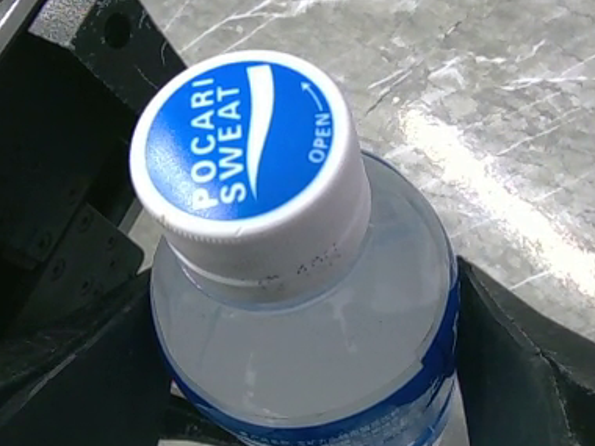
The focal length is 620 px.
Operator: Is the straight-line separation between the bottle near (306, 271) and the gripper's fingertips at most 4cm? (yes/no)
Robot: No
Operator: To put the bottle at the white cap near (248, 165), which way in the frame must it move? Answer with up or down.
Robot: Up
